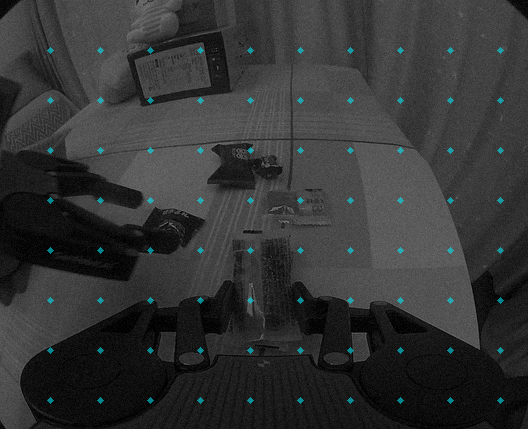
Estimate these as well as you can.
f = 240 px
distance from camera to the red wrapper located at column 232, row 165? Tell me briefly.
Roughly 24.3 cm.

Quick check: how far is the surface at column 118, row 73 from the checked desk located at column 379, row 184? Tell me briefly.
About 56.4 cm apart.

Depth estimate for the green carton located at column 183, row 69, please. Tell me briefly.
I'd say 37.5 cm.

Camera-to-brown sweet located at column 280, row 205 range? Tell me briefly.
I'd estimate 21.4 cm.

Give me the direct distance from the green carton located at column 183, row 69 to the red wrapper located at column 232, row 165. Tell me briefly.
They're about 29.4 cm apart.

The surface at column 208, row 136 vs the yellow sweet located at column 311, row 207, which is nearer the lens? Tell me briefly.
Should be the yellow sweet located at column 311, row 207.

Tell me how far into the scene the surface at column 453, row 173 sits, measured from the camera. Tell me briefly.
Maybe 65.6 cm.

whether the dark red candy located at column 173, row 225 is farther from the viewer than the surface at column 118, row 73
no

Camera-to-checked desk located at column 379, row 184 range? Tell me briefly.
It's roughly 23.3 cm from the lens.

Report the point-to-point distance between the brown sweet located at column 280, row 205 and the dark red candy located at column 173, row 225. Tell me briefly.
I get 9.4 cm.

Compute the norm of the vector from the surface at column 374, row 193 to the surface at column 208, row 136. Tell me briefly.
Close to 22.4 cm.

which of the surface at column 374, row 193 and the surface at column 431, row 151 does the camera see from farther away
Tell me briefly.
the surface at column 431, row 151

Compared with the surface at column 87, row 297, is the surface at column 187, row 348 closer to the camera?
yes

